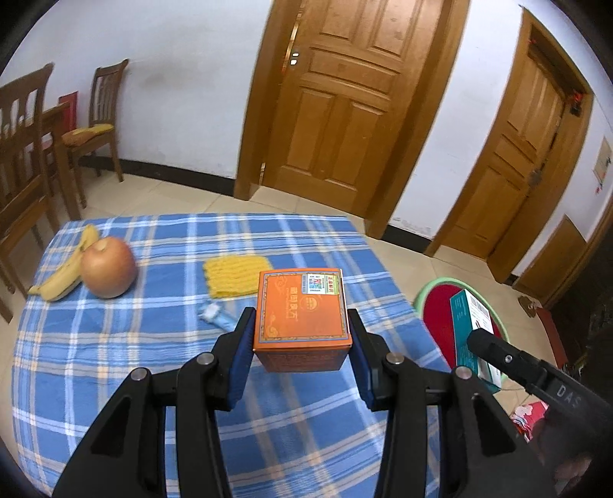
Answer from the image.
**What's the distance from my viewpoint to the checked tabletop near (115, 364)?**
0.16 metres.

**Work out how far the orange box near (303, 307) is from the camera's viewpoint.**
0.11 metres.

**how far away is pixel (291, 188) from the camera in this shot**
1.60 metres.

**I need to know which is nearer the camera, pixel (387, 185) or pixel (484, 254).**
Pixel (387, 185).

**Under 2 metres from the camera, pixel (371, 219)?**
Yes.

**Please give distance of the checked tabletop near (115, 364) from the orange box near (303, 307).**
0.21 metres.

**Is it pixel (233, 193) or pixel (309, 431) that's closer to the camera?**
Pixel (309, 431).

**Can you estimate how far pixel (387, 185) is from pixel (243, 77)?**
1.03 metres.

